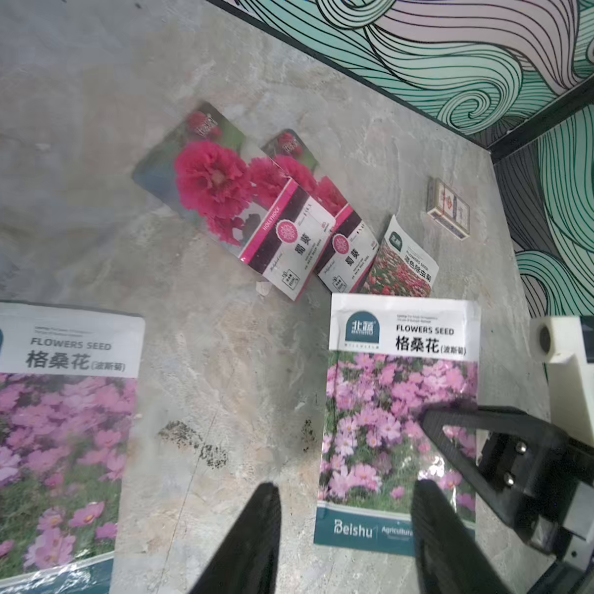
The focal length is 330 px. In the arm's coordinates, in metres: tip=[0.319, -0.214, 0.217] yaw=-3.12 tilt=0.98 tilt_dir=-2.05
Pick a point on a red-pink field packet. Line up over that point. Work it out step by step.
Red-pink field packet: pixel (402, 268)
Where the gripper would land: (187, 453)
Error right in the image ≈ 0.240 m
Error up in the image ≈ 0.210 m
Image right, in the arm's axes = (cos(yaw), sin(yaw)) = (cos(-3.12), sin(-3.12)) = (-1.000, -0.022)
Image up, in the arm's axes = (-sin(yaw), cos(yaw)) = (0.022, -1.000)
Move = error right * image right + error up * image up = 0.240 * (-1.000, -0.022) + 0.210 * (0.022, -1.000) = (-0.235, -0.215) m
Goal = tip + move = (0.319, -0.214) + (-0.235, -0.215) = (0.084, -0.429) m
Length of the move = sqrt((-0.235)^2 + (-0.215)^2) = 0.319 m
Lined up already (within 0.02 m)? 0.319 >= 0.02, so no
